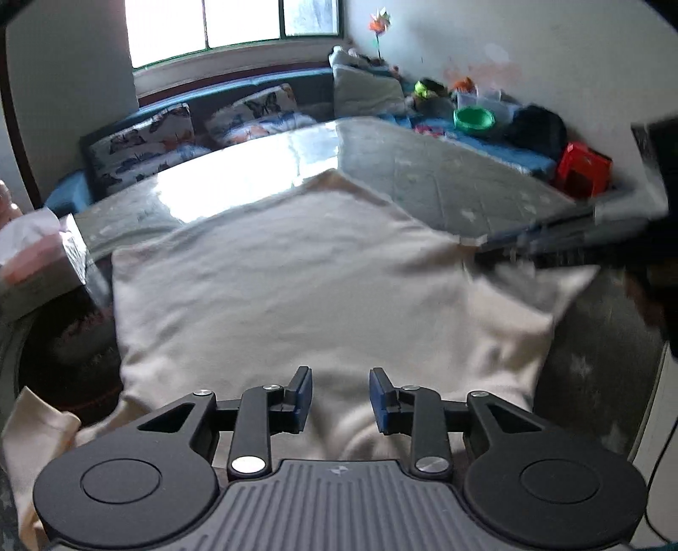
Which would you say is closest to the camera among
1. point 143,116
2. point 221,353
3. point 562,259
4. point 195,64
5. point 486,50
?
point 562,259

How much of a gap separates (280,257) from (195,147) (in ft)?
5.211

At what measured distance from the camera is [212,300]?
228 millimetres

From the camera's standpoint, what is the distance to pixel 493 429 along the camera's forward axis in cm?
6.9

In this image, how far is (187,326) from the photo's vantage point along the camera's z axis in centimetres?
20.7

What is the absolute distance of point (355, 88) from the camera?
183.2 centimetres

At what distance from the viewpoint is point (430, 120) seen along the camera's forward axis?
5.847 feet

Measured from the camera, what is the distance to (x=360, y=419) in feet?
0.499

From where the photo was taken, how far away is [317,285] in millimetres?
230

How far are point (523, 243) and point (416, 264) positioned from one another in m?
0.088

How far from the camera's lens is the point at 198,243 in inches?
11.31

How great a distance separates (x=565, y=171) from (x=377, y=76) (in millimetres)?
1589

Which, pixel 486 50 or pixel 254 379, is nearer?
pixel 254 379

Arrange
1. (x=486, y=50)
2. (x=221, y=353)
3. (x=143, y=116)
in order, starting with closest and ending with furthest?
(x=221, y=353), (x=143, y=116), (x=486, y=50)

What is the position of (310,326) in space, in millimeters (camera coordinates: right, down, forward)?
(-20, 18, 203)

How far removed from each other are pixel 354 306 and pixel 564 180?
1743 millimetres

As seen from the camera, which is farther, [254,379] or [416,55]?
[416,55]

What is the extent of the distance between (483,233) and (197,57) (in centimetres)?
257.6

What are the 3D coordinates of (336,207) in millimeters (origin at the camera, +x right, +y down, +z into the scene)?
(-5, -93, 316)

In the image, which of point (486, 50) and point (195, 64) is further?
point (195, 64)

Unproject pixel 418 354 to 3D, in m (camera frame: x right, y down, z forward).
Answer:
(0.046, 0.034, 0.183)

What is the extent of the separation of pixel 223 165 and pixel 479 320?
17.26 inches

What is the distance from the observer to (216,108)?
4.852ft
